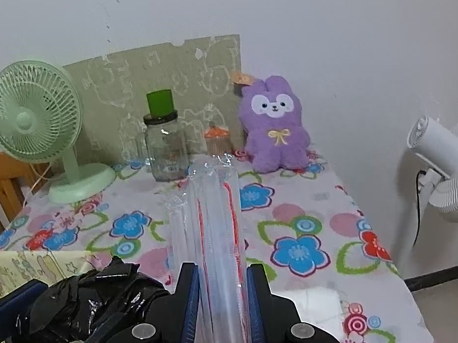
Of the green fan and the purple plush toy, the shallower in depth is the green fan.
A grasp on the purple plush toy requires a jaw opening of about 12 centimeters.
